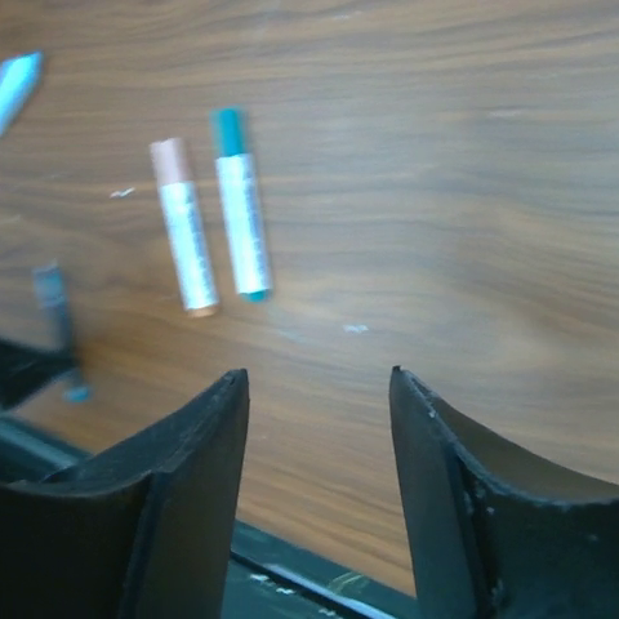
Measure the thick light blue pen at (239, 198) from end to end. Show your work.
Real size ≈ 12.2 cm
Opposite edges: (225, 108), (256, 301)
Apparent size = √((256 − 225)² + (301 − 108)²) = 195 px
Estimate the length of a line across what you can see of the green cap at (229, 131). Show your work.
Real size ≈ 2.9 cm
Opposite edges: (228, 108), (231, 154)
Apparent size = √((231 − 228)² + (154 − 108)²) = 46 px
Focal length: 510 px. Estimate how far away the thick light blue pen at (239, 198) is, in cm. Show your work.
Distance = focal length × real size / apparent size = 510 × 12.2 / 195 = 31.9 cm
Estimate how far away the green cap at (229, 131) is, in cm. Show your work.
Distance = focal length × real size / apparent size = 510 × 2.9 / 46 = 32.2 cm
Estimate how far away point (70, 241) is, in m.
0.421
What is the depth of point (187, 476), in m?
0.083
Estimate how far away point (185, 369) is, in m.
0.377
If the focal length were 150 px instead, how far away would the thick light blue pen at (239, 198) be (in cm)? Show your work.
Distance = focal length × real size / apparent size = 150 × 12.2 / 195 = 9.4 cm
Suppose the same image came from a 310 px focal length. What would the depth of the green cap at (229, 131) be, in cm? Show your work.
Distance = focal length × real size / apparent size = 310 × 2.9 / 46 = 19.5 cm
